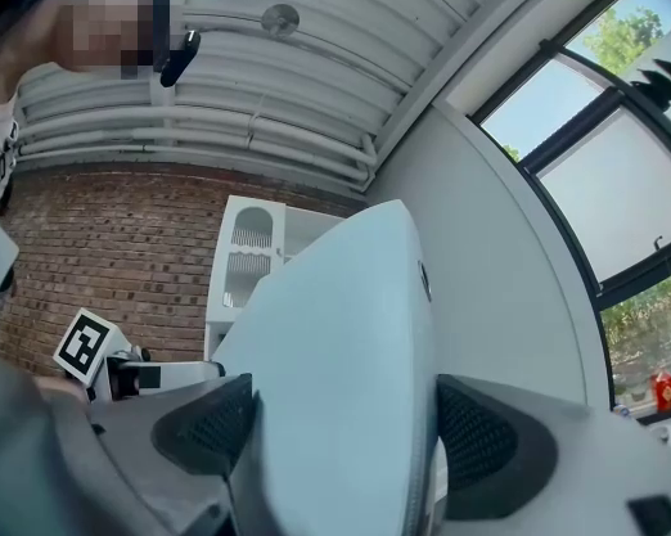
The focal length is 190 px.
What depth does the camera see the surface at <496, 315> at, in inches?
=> about 30.0 in
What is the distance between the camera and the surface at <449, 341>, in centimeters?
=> about 98.0 cm
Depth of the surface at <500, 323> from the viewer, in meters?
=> about 0.737 m
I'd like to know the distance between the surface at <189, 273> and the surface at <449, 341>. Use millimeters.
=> about 1572 mm
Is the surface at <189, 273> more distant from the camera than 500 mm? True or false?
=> true
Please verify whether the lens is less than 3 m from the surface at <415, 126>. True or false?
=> true
